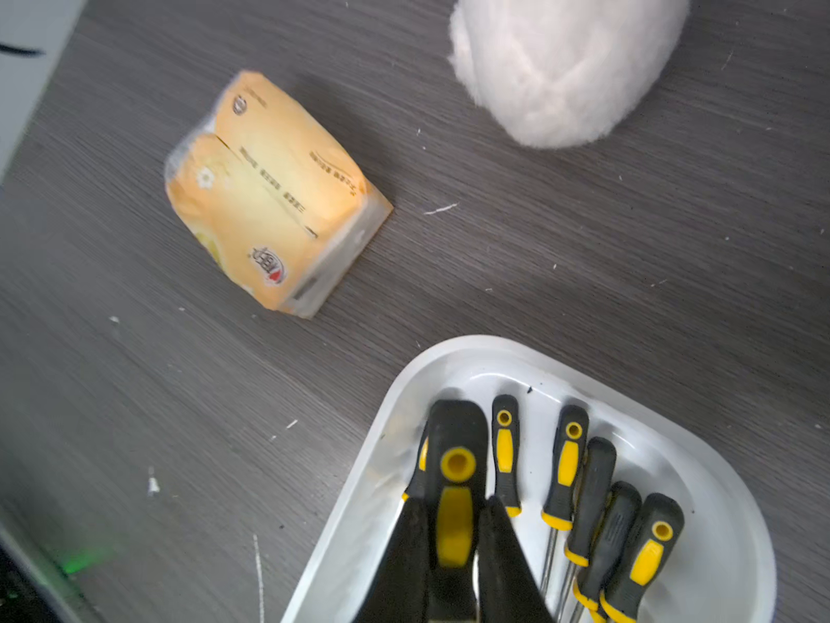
[INFO] the yellow tissue pack at column 272, row 195 width across: 0.13 metres.
